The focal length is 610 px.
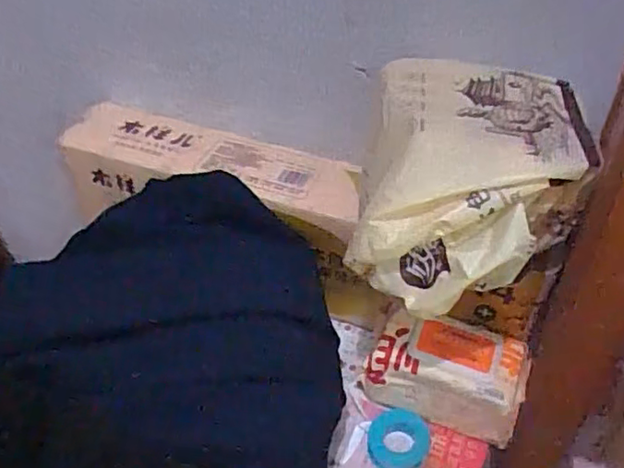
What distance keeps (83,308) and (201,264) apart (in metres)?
0.117

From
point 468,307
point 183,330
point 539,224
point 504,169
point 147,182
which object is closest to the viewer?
point 504,169

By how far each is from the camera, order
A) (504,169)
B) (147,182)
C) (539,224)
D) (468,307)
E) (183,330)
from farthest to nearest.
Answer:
(147,182)
(468,307)
(183,330)
(539,224)
(504,169)

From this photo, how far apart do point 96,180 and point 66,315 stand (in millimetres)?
203

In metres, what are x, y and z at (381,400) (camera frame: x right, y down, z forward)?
(0.078, 0.181, 0.662)

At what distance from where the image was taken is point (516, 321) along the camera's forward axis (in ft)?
2.081

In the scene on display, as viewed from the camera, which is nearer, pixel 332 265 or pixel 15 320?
pixel 15 320

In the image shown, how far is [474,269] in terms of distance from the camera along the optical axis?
18.51 inches

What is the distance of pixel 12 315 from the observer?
1.970 ft

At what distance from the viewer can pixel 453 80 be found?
549mm

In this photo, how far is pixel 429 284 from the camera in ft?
1.654

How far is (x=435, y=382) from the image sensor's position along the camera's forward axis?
62.1 centimetres

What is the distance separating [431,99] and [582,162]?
0.468ft

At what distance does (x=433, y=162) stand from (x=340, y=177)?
8.52 inches

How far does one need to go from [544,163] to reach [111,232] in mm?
455

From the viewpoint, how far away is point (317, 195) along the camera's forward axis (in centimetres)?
67.0

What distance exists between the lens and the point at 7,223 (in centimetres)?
92.5

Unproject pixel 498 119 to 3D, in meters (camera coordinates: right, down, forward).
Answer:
(0.162, -0.099, 0.510)

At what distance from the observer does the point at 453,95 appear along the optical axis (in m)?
0.540

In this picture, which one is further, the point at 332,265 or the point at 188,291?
the point at 332,265

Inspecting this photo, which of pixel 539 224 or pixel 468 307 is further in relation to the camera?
pixel 468 307

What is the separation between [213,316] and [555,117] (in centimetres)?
36.6

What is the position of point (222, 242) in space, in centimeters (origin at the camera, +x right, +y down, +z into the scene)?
(-9.2, 0.8, 65.4)
